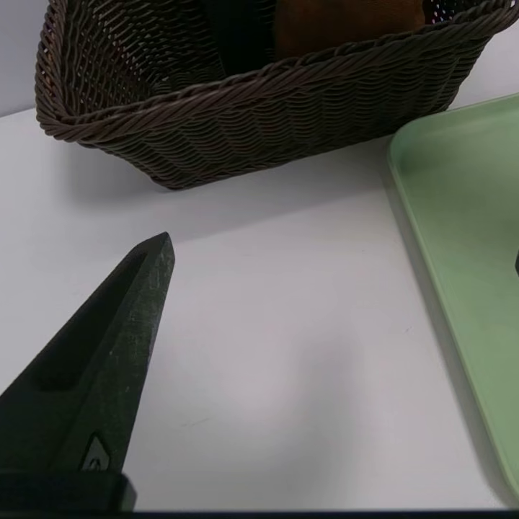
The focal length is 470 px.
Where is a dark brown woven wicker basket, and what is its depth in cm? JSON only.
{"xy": [148, 58], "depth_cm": 40.3}
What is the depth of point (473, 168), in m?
0.32
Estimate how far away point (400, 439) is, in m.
0.24
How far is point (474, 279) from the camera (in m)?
0.28
